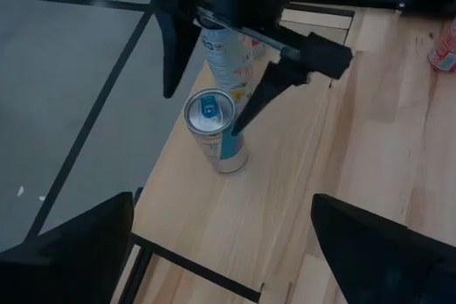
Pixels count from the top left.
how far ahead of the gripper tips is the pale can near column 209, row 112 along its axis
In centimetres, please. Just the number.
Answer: 18.1
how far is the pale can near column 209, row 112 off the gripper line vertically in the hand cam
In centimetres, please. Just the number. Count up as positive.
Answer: 0.5
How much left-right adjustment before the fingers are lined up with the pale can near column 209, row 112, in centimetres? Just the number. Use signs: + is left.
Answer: 0.6
